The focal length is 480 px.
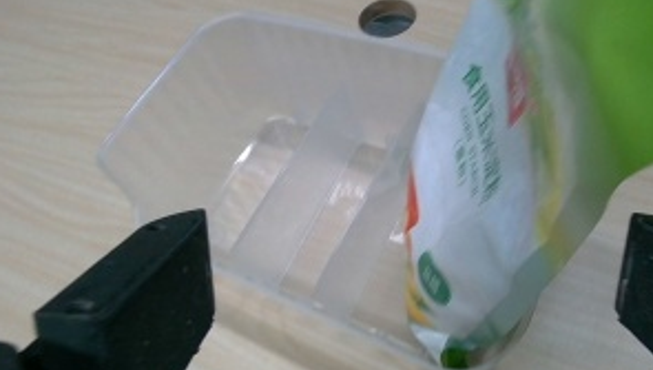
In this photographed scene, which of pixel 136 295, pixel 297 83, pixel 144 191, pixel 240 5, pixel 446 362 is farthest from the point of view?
pixel 240 5

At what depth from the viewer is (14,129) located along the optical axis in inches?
17.69

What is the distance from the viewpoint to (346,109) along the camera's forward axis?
1.019 feet

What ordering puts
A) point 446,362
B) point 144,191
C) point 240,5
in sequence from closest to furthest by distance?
point 446,362 → point 144,191 → point 240,5

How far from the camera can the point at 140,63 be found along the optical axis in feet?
1.500

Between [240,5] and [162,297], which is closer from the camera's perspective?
[162,297]

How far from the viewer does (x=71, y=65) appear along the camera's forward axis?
1.572 ft

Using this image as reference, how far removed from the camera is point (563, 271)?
0.267 m

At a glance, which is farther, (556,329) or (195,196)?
(195,196)

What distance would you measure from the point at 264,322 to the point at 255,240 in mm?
62

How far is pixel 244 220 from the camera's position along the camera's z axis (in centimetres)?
33.7

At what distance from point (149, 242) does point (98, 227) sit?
1.038 ft

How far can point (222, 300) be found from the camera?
0.311 meters

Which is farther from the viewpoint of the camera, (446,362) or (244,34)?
(244,34)

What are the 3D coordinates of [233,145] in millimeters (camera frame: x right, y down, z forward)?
(-67, -29, 361)

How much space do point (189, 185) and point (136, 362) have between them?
272 mm

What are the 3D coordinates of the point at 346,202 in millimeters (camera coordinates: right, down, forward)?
(14, 12, 326)

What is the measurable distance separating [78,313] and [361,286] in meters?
0.240

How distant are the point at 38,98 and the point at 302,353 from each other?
35.4cm

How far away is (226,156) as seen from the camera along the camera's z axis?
0.358 m

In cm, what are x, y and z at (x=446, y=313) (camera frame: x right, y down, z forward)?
(5.3, 5.7, 20.7)

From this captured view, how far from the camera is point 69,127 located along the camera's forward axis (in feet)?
1.422
